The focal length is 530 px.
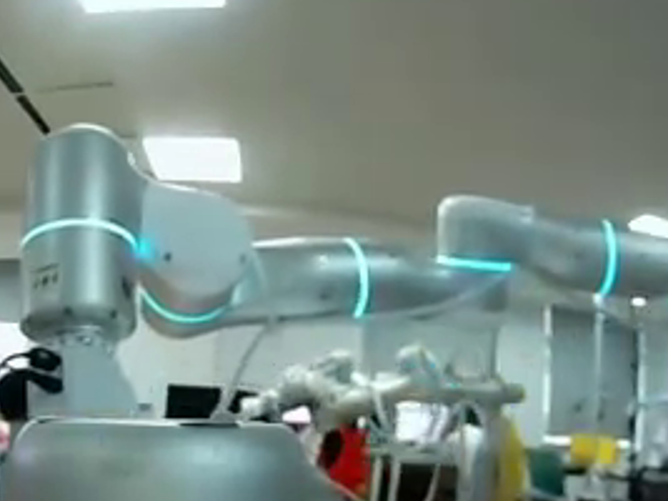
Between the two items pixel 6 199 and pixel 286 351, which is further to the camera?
pixel 286 351

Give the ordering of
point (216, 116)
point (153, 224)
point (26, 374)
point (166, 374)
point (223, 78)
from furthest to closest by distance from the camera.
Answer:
1. point (166, 374)
2. point (216, 116)
3. point (223, 78)
4. point (153, 224)
5. point (26, 374)

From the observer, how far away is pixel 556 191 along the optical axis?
3.708 metres

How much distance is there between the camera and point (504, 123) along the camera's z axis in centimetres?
296.7

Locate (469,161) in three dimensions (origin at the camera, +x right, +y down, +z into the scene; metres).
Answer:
(0.915, -0.610, 3.436)

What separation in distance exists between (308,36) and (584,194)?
239.6 cm

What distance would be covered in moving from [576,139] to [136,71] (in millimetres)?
2512

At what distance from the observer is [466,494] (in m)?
2.246

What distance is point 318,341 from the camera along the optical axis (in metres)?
4.974

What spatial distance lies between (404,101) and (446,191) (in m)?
1.153

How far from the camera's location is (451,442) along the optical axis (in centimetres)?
463.1

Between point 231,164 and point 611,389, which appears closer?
point 231,164

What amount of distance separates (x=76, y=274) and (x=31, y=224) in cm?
7.7

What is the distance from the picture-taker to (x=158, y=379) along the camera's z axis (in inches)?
183.12

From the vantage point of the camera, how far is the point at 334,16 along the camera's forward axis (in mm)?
2214

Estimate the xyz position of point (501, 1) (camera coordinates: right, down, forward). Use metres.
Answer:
(0.790, -1.086, 2.044)

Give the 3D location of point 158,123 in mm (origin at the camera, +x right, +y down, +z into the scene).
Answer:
(-987, -787, 3008)

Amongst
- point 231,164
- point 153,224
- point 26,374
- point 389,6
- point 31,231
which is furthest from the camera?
point 231,164

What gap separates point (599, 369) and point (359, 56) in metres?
3.811

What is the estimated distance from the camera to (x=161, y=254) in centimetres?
45.2

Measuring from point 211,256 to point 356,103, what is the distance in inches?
100.92

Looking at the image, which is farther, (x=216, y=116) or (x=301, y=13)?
(x=216, y=116)

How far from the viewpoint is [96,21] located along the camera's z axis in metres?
2.069
